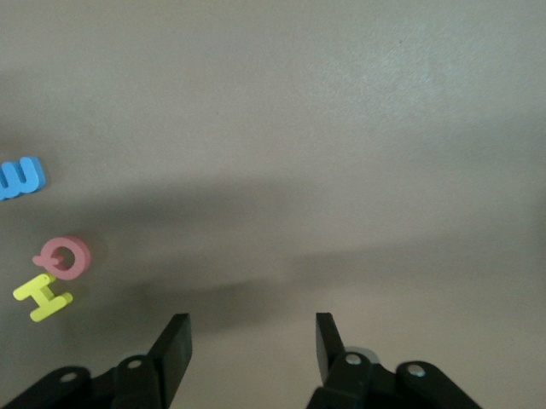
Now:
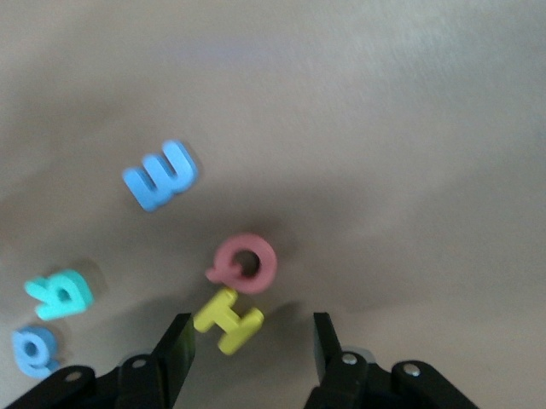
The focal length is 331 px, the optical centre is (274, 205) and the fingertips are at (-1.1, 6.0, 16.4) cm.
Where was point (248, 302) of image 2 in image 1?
[62, 284]
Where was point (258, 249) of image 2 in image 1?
[75, 249]
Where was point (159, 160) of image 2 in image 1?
[15, 167]
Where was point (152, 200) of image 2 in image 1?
[2, 193]
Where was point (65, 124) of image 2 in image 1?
out of view
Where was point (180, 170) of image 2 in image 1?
[29, 178]
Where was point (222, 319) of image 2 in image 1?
[37, 294]
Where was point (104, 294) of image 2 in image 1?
out of view
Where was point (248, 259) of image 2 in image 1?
[67, 255]
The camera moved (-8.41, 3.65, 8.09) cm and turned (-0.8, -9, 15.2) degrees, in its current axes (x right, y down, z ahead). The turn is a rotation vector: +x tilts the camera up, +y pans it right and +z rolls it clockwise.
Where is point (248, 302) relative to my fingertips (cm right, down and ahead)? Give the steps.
Match in image 1: (62, 284)
Lens distortion: small
With the camera's turn undone = (62, 284) rotated by (0.8, 9, -15.2) degrees = (154, 315)
Parallax in x = 154 − 248 = -94 px
Pixels from centre = 154 − 274 = -120 px
Depth = (focal length × move right − pixels from centre × move ahead) ÷ parallax = (331 × (-8.41) − (-120) × 8.09) ÷ (-94) = (-2783.71 − (-970.8)) ÷ (-94) = -1812.91 ÷ (-94) = 19.3 cm
Right of the camera = (x − centre x) × depth ÷ focal length = (248 − 274) × 19.3 ÷ 331 = -1.5 cm
Down from the camera = (y − centre y) × depth ÷ focal length = (302 − 205) × 19.3 ÷ 331 = 5.7 cm
From the fingertips = (right, down, depth) − fingertips = (-1.5, 5.7, 19.3) − (-1.1, 6.0, 16.4) = (-0.4, -0.3, 2.9) cm
Is that point where the fingertips would close? no
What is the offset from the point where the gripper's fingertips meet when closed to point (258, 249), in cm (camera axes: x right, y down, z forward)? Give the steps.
Match in image 1: (75, 249)
Lens distortion: small
With the camera's turn undone = (75, 249) rotated by (0.8, 9, -15.2) degrees = (156, 282)
Parallax in x = 156 − 258 = -102 px
Pixels from centre = 156 − 274 = -118 px
Depth = (focal length × move right − pixels from centre × move ahead) ÷ parallax = (331 × (-8.41) − (-118) × 8.09) ÷ (-102) = (-2783.71 − (-954.62)) ÷ (-102) = -1829.09 ÷ (-102) = 17.9 cm
Right of the camera = (x − centre x) × depth ÷ focal length = (258 − 274) × 17.9 ÷ 331 = -0.9 cm
Down from the camera = (y − centre y) × depth ÷ focal length = (249 − 205) × 17.9 ÷ 331 = 2.4 cm
From the fingertips = (right, down, depth) − fingertips = (-0.9, 2.4, 17.9) − (-1.1, 6.0, 16.4) = (0.2, -3.6, 1.5) cm
Is that point where the fingertips would close? no
